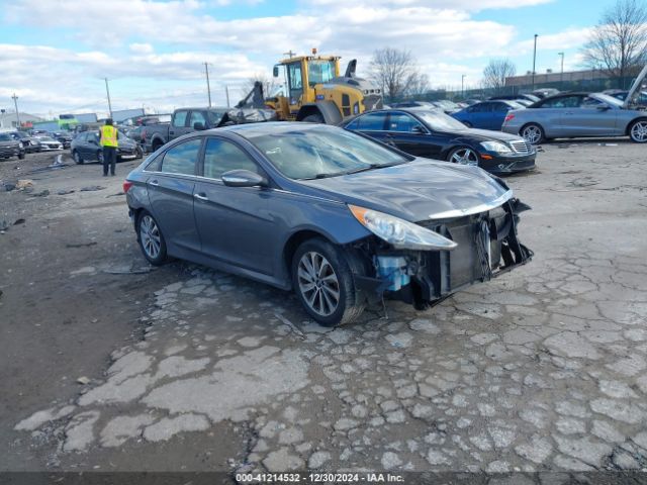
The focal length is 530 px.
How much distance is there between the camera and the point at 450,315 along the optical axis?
424 centimetres

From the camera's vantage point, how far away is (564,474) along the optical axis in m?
2.47

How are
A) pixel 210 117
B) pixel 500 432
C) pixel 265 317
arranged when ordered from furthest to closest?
1. pixel 210 117
2. pixel 265 317
3. pixel 500 432

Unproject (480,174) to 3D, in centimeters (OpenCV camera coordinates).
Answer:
(146, -63, 493)

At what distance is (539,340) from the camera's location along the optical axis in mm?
3740

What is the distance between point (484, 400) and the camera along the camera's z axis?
308cm

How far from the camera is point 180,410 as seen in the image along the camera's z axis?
3.24m

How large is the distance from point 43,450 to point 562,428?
2.84m

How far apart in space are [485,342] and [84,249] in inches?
232

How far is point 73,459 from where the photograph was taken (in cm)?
288

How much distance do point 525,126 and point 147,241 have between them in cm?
1297

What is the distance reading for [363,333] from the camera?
4.05m

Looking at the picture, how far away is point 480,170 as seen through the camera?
512 centimetres

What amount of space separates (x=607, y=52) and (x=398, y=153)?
4484 centimetres

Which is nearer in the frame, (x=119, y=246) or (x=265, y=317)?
(x=265, y=317)

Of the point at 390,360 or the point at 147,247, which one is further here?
the point at 147,247

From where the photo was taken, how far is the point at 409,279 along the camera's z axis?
12.5 ft

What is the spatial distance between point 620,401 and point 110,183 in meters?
14.1

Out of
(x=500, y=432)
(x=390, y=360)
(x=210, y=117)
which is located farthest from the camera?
(x=210, y=117)

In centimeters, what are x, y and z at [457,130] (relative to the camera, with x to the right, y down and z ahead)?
(267, -223, 1057)

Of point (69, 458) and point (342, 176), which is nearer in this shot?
point (69, 458)

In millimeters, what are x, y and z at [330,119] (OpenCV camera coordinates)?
(210, -3932, 16984)

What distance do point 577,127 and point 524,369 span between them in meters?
13.8
